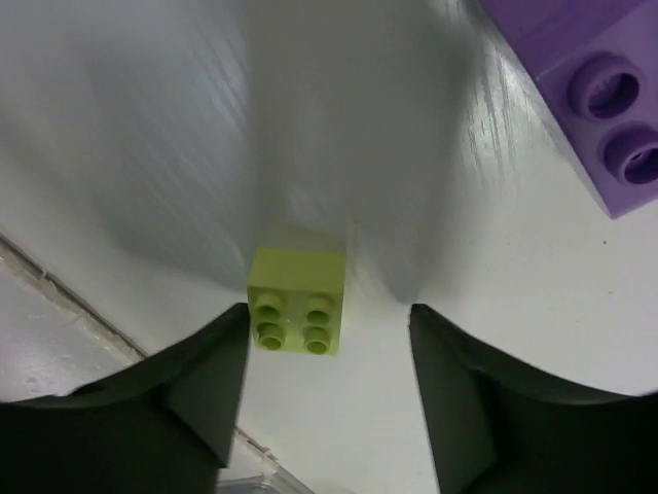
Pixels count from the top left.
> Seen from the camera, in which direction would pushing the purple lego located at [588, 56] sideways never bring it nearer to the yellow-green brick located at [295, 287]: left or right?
right
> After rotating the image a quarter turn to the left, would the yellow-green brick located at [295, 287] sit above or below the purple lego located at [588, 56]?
below
